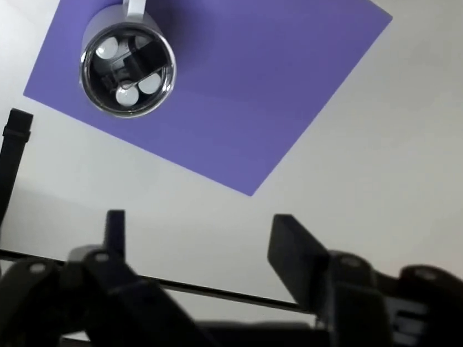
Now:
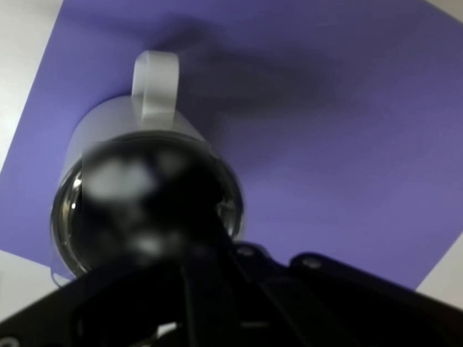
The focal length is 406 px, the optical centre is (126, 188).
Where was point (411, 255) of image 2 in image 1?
[292, 121]
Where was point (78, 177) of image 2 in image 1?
[91, 48]
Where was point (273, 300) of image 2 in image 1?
on the gripper
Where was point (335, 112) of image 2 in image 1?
[247, 23]
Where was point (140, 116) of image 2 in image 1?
[126, 14]
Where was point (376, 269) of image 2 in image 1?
[270, 129]
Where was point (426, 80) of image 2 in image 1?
[303, 5]
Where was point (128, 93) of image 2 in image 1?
[120, 3]
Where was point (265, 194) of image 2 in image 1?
[202, 74]
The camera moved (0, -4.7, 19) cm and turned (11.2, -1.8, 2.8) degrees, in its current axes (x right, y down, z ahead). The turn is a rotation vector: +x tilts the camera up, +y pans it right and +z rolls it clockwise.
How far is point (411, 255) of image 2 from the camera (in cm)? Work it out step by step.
Same point in image 1: (292, 121)
Lens distortion: small
Without the rotation = (292, 121) rotated by (-11.2, 1.8, -2.8) degrees = (303, 192)
Shift in x = 303 - 411 = -108 px
Pixels from centre = 303 - 126 = 177 px
Depth = (focal length × move right - pixels from centre × move ahead) / shift = (406 × 0 - 177 × 19) / (-108) = (0 - 3363) / (-108) = -3363 / (-108) = 31.1 cm
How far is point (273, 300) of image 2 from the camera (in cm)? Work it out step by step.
Same point in image 1: it moves with the camera, so can't triangulate
Depth by eye ≈ 9.6 cm
